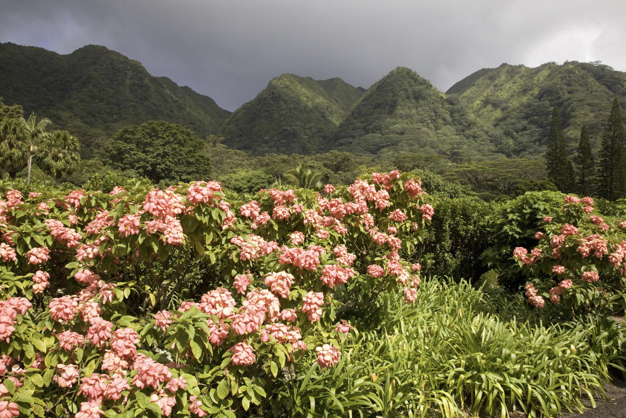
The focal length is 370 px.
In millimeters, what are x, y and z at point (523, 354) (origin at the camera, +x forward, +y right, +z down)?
(3072, 1746, 1209)

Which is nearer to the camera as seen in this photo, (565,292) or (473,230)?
(565,292)

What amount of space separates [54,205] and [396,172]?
3.13 m

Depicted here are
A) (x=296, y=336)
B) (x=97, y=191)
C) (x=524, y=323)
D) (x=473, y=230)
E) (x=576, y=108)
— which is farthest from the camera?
(x=576, y=108)

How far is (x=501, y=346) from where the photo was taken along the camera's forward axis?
10.2ft

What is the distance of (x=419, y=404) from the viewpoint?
104 inches

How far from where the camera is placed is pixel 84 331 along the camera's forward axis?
2.04 meters

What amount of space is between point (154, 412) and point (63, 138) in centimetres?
3399

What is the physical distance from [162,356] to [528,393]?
2691 millimetres

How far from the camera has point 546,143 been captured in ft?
219

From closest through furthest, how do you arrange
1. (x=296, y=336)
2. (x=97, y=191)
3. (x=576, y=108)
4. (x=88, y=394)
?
(x=88, y=394) → (x=296, y=336) → (x=97, y=191) → (x=576, y=108)

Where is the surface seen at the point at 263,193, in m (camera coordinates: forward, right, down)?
(3.71, -0.50, -0.16)

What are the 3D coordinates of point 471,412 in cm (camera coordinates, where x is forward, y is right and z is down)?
(281, 121, 155)

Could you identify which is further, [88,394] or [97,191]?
[97,191]

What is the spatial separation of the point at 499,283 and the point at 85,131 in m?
67.7

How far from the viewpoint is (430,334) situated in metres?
3.57

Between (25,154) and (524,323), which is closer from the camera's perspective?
(524,323)

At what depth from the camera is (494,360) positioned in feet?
10.0

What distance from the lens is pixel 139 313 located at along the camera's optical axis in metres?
3.03

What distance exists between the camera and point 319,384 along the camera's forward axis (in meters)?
2.56

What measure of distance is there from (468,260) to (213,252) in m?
5.06

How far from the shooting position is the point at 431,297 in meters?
4.38

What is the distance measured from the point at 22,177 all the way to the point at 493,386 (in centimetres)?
3581
